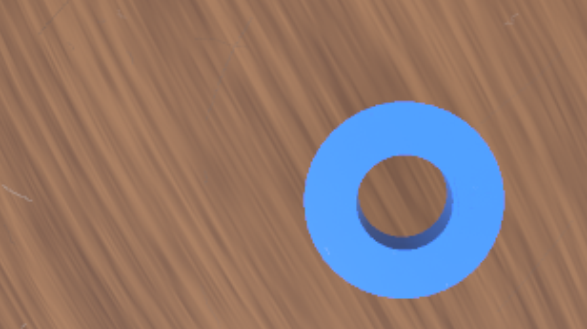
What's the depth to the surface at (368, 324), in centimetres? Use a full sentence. The surface at (368, 324) appears at a camera distance of 21.4 cm.
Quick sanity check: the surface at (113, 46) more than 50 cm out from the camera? no
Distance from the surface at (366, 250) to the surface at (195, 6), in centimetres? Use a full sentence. From the surface at (195, 6) to the surface at (366, 250) it is 10.8 cm.
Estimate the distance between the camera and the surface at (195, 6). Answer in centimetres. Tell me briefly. The surface at (195, 6) is at a depth of 21.0 cm.
